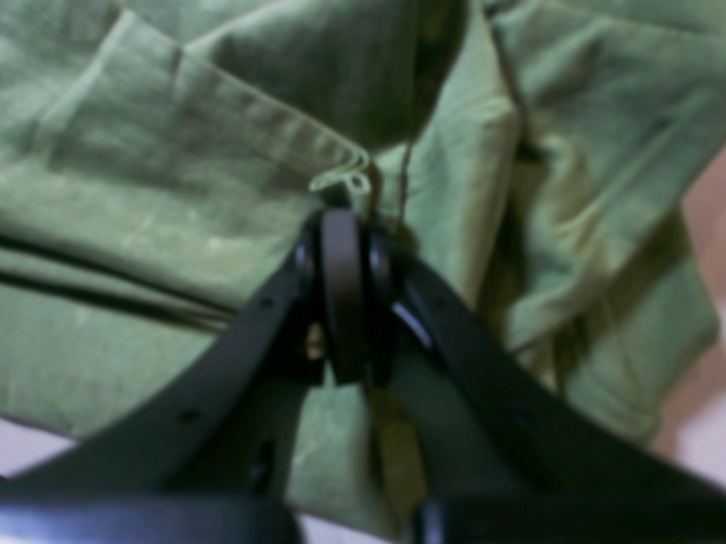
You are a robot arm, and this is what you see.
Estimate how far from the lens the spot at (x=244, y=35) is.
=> The distance between the lens and the spot at (x=244, y=35) is 11.0 cm.
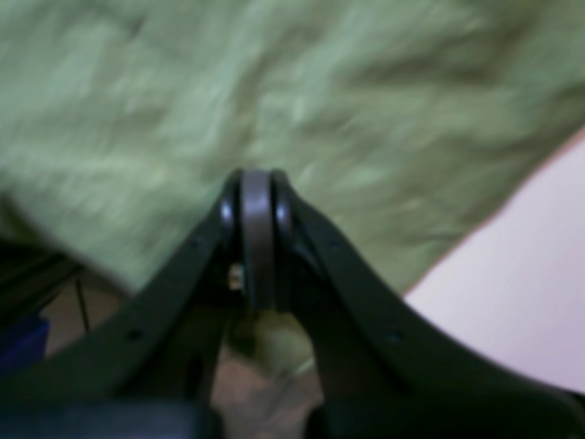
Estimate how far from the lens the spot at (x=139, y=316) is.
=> The distance between the lens and the spot at (x=139, y=316) is 6.0 cm.
